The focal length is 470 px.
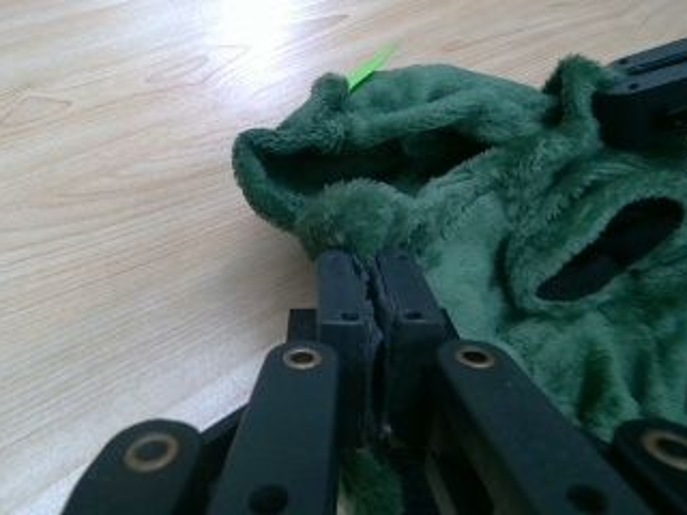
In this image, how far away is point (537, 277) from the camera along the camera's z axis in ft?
0.498

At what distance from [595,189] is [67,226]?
0.635 feet

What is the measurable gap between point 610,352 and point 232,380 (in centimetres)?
12.9

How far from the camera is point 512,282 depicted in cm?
15.6

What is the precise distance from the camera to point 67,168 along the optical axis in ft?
0.637

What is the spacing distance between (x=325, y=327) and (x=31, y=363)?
0.429 ft

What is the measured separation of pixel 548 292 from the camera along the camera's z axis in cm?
15.8

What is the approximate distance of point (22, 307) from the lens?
0.161 m

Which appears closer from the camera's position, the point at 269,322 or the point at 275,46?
the point at 269,322

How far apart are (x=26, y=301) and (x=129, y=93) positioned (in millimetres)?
115

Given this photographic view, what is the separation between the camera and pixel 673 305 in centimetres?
15.9

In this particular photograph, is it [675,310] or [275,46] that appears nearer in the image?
[675,310]

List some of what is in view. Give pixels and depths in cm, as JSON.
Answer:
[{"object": "green garment", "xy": [546, 245], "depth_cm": 15.3}]

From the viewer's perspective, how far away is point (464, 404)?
6.3 cm

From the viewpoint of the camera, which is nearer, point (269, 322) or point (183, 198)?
point (269, 322)

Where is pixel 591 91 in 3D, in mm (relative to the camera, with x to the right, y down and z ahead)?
(82, -55, 159)

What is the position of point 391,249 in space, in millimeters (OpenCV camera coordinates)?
(10, -2, 102)

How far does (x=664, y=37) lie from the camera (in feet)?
1.146
